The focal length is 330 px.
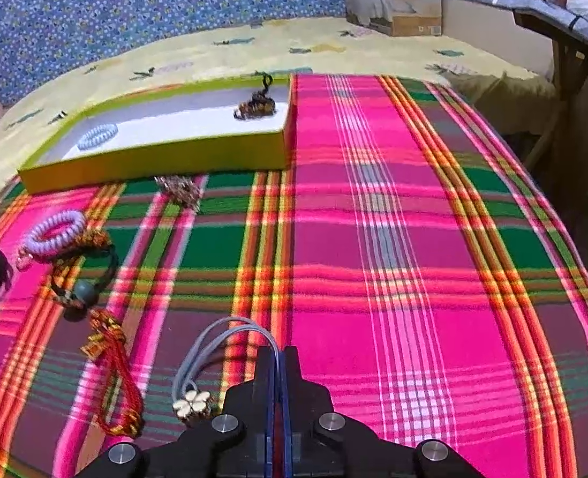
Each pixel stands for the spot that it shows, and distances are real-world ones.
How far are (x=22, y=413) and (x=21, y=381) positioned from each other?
0.021 metres

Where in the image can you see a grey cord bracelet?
(217, 343)

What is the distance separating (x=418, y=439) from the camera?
10.9 cm

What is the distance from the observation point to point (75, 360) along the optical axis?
138 mm

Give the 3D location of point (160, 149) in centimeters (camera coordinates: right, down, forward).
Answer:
(-10.3, -7.2, 23.8)

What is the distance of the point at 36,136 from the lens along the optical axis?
1.951 feet

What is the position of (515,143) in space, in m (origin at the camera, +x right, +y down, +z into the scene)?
(0.674, -0.306, 0.811)

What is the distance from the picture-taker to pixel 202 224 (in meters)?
0.209

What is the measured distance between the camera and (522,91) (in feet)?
2.420

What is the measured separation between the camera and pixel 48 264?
0.190m

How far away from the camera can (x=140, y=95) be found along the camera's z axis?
350 millimetres

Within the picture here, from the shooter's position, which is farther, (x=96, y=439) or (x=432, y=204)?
(x=432, y=204)

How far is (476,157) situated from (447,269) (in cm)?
15.3

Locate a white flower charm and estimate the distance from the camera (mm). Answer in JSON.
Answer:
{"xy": [195, 405], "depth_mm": 110}

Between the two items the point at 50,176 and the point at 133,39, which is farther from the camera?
the point at 133,39

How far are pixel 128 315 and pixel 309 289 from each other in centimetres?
9.9

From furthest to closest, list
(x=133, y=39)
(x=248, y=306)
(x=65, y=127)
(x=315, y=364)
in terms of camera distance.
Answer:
(x=133, y=39) > (x=65, y=127) > (x=248, y=306) > (x=315, y=364)

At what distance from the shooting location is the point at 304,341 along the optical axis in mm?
147

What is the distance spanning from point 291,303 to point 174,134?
239mm

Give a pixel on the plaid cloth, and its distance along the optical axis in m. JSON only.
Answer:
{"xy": [409, 257], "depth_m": 0.183}
